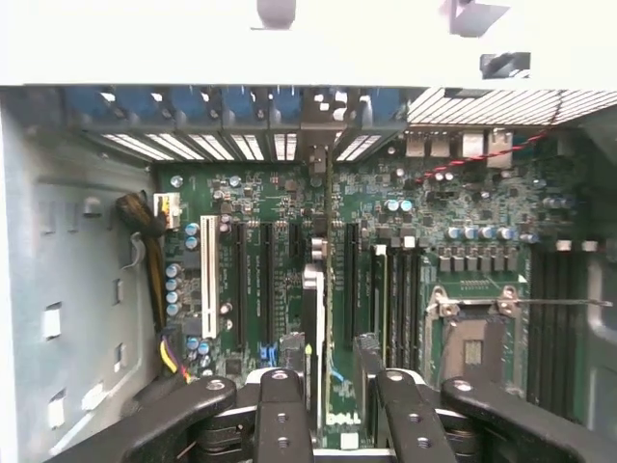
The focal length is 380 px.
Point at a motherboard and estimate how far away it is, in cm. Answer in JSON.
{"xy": [416, 251], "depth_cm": 27.1}
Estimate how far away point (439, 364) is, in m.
0.287
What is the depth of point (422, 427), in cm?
8.1
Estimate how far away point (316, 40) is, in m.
0.125
